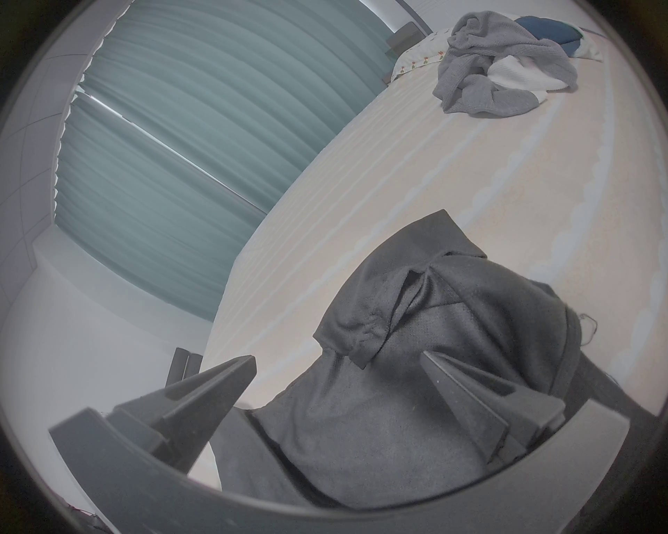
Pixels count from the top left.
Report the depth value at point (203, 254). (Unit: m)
1.416 m

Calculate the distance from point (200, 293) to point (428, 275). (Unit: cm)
220.2 cm

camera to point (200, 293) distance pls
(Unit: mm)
1677 mm

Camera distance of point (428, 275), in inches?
3.7 in

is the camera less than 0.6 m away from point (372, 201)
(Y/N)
Y

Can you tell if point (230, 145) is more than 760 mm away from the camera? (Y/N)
Y

